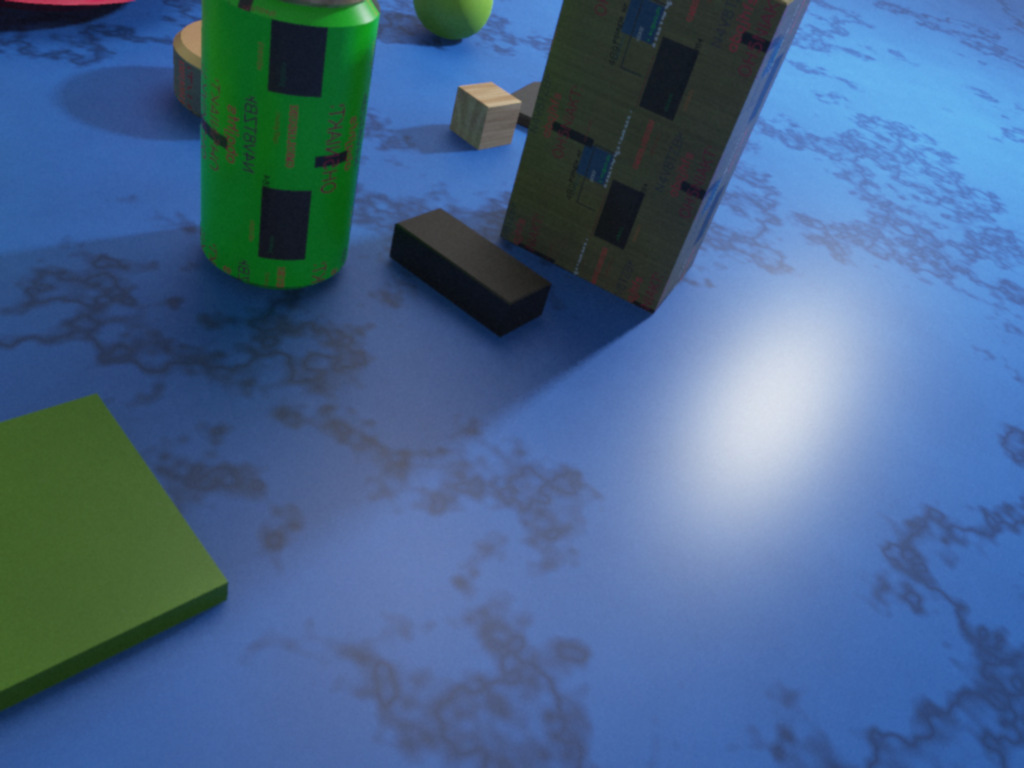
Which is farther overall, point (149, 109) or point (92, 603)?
point (149, 109)

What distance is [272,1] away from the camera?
29.9 cm

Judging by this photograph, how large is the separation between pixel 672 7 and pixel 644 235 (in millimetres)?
105

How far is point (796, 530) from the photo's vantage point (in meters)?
0.346

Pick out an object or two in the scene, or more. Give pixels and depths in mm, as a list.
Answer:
- box [469, 271]: 392 mm

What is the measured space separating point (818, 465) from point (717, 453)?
4.9 cm

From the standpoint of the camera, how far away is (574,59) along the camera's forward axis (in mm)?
393

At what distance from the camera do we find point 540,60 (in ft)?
2.235

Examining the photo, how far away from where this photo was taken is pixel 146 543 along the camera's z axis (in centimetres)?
25.9

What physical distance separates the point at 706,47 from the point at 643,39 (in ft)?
0.093

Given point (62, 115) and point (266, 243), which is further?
point (62, 115)

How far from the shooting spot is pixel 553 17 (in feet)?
2.535

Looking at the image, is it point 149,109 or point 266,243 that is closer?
point 266,243

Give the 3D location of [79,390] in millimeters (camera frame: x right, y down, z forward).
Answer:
(-158, 2, 310)

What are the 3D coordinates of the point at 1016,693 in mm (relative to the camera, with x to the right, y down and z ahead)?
(183, 112, 309)

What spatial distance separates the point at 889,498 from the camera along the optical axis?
375mm

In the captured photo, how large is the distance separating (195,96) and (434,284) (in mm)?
186

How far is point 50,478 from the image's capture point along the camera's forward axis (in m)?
0.268
